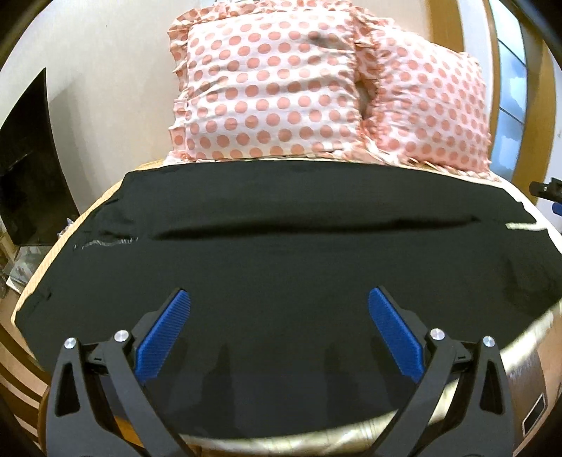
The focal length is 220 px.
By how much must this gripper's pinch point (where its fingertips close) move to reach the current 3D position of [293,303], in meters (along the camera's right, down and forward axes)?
(0.011, 0.023, 0.032)

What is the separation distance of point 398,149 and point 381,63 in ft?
0.771

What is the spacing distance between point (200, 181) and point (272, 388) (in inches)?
12.54

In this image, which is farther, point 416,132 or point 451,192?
point 416,132

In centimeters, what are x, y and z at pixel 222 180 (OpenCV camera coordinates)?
(-9.5, -8.1, 33.9)

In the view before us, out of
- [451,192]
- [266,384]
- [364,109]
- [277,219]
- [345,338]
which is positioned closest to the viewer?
[266,384]

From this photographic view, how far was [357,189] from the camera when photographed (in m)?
0.271

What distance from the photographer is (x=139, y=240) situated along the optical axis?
228 mm

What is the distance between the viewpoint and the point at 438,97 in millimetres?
334

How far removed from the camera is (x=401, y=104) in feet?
1.267

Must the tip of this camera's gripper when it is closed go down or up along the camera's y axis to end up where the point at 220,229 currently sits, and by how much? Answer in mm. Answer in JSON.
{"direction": "up", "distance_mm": 35}

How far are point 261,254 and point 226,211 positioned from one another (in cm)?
7.3

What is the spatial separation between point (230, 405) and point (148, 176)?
0.455 meters

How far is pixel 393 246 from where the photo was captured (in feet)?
0.685

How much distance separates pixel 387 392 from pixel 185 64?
694 mm

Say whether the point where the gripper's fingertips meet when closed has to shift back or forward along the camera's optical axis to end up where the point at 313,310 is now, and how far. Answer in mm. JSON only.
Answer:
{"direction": "forward", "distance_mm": 25}

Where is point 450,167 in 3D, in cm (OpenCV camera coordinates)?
(43.7, -15.9, 40.9)

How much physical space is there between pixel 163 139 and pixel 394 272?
67.9cm

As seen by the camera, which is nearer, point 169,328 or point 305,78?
point 169,328

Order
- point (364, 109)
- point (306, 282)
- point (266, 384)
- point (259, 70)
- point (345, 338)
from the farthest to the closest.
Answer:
1. point (364, 109)
2. point (259, 70)
3. point (306, 282)
4. point (345, 338)
5. point (266, 384)

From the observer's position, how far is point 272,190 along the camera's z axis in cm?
28.6

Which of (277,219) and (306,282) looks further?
(277,219)

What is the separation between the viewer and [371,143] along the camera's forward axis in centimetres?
42.9

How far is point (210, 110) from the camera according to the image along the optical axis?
403mm

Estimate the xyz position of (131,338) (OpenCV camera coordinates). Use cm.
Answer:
(-5.7, 4.2, 6.1)

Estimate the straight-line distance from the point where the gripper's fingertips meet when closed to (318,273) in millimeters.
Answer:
67

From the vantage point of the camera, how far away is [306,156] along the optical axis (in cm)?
45.2
